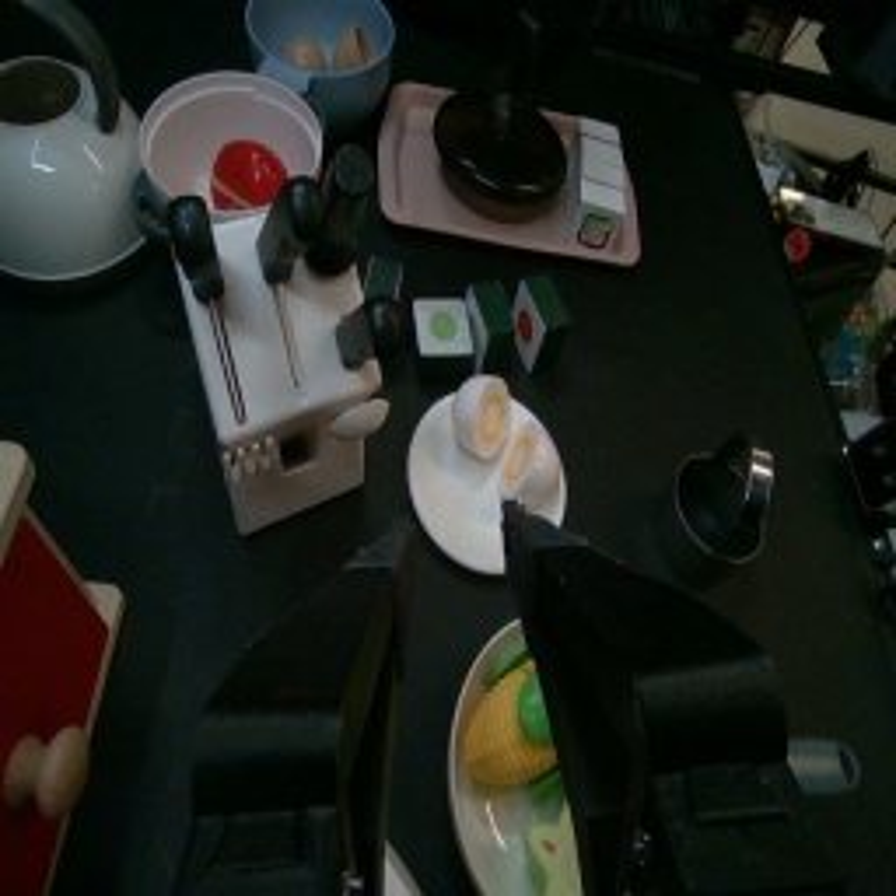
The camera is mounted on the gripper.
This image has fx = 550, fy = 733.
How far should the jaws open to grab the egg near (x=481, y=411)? approx. 3.6 centimeters
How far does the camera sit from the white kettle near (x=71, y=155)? approx. 34.1 centimeters
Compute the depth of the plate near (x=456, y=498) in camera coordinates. approx. 33.6 centimeters
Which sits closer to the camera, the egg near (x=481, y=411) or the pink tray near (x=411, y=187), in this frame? the egg
